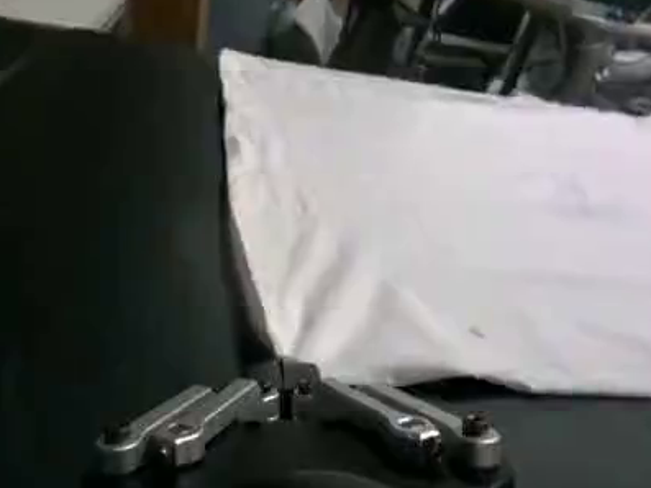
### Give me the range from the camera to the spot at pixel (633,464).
The depth is 9.5in.

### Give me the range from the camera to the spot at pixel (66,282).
The depth is 9.8in.

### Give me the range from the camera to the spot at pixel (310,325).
The depth is 10.1in.

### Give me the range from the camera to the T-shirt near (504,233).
The depth is 15.0in.

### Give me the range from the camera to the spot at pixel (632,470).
The depth is 9.4in.

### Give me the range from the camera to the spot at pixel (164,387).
The depth is 8.5in.

